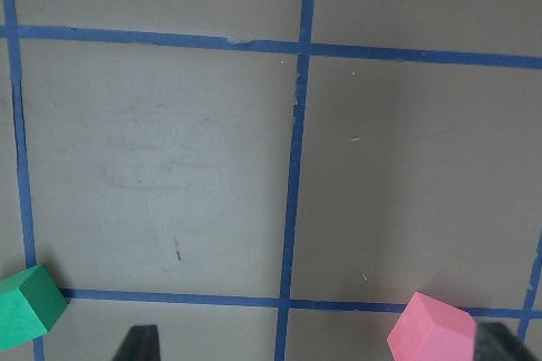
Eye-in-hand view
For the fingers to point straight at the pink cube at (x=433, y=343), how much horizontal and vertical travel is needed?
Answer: right by 11.7 centimetres, down by 13.8 centimetres
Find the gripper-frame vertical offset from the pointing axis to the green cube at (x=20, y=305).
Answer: down by 10.4 centimetres
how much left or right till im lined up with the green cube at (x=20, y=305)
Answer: left by 23.9 centimetres
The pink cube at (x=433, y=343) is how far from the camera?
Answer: 45.2 centimetres
